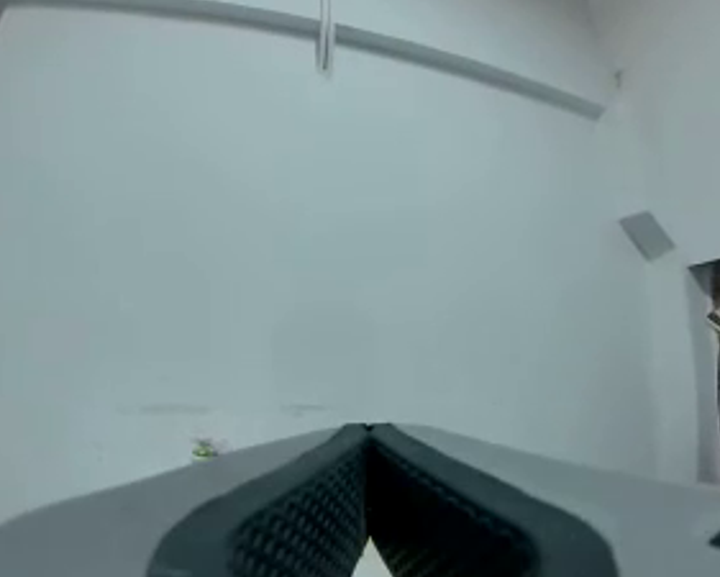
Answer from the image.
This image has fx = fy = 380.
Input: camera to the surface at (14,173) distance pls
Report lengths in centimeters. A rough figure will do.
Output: 74 cm from the camera.
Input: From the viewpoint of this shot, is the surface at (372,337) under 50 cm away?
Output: no
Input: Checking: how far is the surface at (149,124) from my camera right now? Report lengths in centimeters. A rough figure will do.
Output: Close to 87 cm.
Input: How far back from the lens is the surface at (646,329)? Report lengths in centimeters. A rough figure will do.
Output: Somewhere near 136 cm.
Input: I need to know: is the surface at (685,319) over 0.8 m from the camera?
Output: yes
